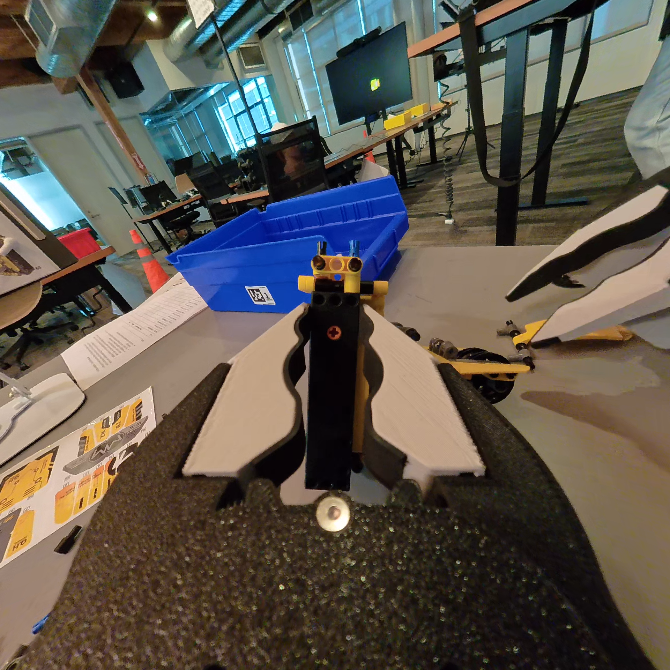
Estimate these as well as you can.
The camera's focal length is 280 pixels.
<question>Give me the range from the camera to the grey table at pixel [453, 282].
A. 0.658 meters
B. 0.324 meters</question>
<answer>B</answer>
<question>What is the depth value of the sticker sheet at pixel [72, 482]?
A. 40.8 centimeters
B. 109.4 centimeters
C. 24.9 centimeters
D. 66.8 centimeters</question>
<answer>C</answer>
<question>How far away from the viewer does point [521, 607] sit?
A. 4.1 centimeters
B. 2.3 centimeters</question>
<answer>A</answer>
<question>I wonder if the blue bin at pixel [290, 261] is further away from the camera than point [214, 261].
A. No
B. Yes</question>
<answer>A</answer>
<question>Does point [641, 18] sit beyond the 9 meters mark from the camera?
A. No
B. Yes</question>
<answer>A</answer>
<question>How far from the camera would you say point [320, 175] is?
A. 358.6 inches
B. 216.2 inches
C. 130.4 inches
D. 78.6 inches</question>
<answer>D</answer>
